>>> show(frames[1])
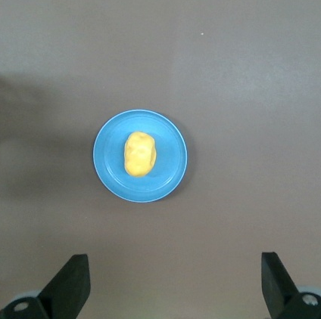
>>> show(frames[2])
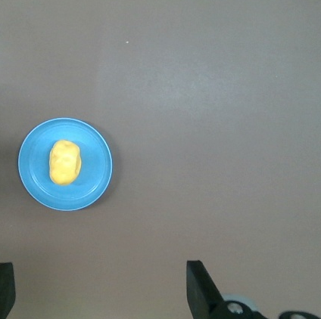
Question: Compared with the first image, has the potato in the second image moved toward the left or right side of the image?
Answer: left

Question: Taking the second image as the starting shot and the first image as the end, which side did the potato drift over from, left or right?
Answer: left

